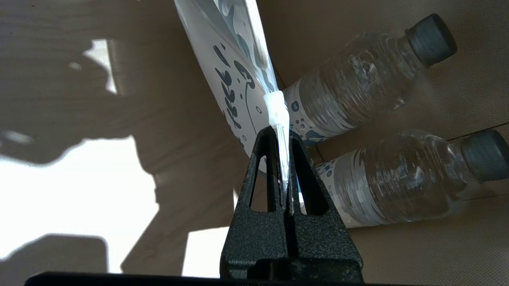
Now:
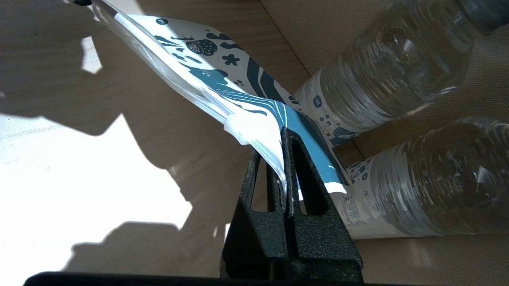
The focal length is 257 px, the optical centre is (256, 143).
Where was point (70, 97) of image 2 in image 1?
[60, 74]
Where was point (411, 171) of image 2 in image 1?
[367, 169]
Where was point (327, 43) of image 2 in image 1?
[303, 58]
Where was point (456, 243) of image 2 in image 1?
[397, 231]
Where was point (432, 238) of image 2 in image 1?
[379, 228]
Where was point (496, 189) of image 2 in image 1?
[427, 184]
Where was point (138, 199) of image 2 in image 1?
[122, 180]
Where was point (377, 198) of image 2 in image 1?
[339, 191]
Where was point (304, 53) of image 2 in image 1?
[281, 65]
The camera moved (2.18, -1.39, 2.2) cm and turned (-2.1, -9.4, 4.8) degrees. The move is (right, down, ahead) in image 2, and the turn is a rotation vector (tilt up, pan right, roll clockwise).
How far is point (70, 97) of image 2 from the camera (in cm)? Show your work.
Match in image 1: (60, 74)
Lens distortion: small
Corrected for the turn = (60, 74) rotated by (2.1, 9.4, -4.8) degrees = (114, 85)
Shift in x = 114 - 70 = 44 px
Pixels from centre = 114 - 256 = -142 px
Depth = (focal length * move right - pixels from centre * move ahead) / shift = (257 * 2.18 - (-142) * 2.2) / 44 = (560.26 - (-312.4)) / 44 = 872.66 / 44 = 19.8 cm
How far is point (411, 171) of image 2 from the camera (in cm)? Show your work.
Match in image 1: (367, 169)
Lens distortion: small
Corrected for the turn = (367, 169) rotated by (2.1, 9.4, -4.8) degrees = (423, 149)
Shift in y = 149 - 171 = -22 px
Pixels from centre = 149 - 143 = 6 px
Depth = (focal length * move down - pixels from centre * move ahead) / shift = (257 * (-1.39) - 6 * 2.2) / (-22) = (-357.23 - 13.2) / (-22) = -370.43 / (-22) = 16.8 cm
